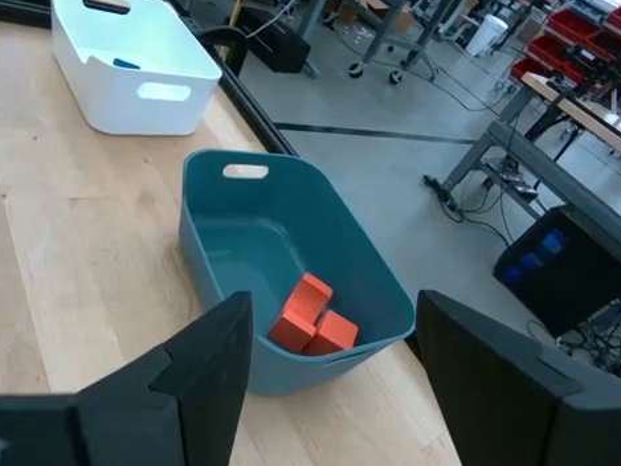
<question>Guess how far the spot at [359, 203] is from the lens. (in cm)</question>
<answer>I'd estimate 222.3cm.</answer>
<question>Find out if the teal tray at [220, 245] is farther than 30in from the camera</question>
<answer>no</answer>
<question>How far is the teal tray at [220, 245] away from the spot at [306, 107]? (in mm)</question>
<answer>I'd say 2465mm.</answer>
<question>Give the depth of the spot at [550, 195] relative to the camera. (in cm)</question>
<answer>That's 277.5cm.</answer>
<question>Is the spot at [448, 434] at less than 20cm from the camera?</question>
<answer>no</answer>
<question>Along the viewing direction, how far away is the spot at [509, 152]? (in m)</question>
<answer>About 2.527m from the camera.</answer>
